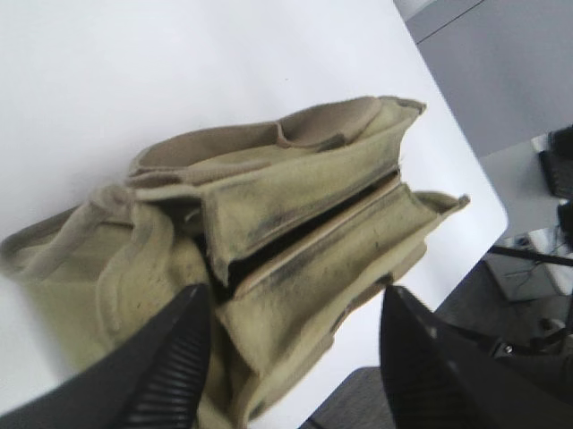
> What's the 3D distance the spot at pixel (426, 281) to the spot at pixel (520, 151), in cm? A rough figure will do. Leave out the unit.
131
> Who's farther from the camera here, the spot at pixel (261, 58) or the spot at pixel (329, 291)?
spot at pixel (261, 58)
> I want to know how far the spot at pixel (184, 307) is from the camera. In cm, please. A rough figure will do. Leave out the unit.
10
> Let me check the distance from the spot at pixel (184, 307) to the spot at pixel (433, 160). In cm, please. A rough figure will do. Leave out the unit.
67
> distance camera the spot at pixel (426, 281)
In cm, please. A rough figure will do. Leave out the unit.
60
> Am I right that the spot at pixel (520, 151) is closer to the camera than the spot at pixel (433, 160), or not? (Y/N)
N
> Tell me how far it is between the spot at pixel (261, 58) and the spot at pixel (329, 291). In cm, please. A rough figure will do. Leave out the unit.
36
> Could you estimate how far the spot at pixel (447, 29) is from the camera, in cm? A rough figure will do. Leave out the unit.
151
